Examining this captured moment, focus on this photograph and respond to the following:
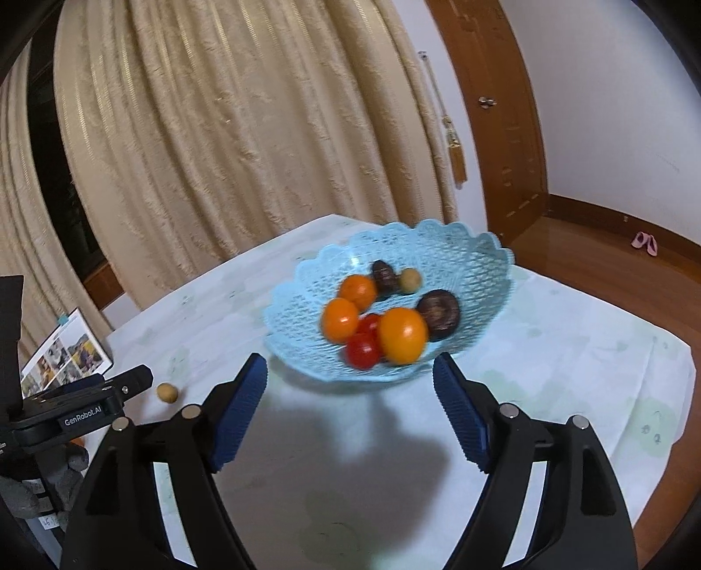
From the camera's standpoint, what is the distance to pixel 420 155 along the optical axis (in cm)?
84.1

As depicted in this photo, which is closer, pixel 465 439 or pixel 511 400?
pixel 465 439

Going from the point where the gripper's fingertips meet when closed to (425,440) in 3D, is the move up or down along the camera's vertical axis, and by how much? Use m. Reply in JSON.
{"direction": "down", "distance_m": 0.060}

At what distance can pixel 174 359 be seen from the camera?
0.319 m

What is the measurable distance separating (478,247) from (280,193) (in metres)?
0.707

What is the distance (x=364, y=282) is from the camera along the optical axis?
261mm

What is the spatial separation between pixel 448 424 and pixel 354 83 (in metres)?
0.921

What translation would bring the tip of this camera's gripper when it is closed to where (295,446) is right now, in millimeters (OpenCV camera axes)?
(-40, 78, 40)

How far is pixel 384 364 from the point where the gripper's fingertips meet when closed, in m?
0.081

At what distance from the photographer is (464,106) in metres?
1.044

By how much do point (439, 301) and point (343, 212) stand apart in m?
0.697

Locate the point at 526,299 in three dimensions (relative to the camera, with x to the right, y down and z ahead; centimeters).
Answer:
(16.5, 1.1, 21.0)

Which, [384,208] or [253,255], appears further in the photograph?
[384,208]

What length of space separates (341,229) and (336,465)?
0.431 m

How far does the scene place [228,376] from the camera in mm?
256

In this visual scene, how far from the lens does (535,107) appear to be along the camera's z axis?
4.383 feet

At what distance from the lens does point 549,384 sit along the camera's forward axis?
0.138m

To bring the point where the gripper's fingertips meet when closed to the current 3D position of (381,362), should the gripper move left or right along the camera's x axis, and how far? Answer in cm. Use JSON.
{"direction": "right", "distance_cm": 2.5}

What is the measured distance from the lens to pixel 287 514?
0.402ft

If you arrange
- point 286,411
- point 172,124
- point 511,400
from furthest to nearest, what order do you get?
point 172,124, point 286,411, point 511,400

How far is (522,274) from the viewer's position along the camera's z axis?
9.43 inches

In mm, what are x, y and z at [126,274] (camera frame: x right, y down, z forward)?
(-629, -39, 573)

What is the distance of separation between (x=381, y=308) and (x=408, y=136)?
2.535ft

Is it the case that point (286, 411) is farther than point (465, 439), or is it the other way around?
point (286, 411)

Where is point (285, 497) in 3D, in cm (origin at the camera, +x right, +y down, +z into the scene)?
(-4.1, 13.7, 13.4)

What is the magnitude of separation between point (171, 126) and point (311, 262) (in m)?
0.579

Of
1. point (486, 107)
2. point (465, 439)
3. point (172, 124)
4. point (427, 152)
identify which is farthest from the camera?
point (486, 107)
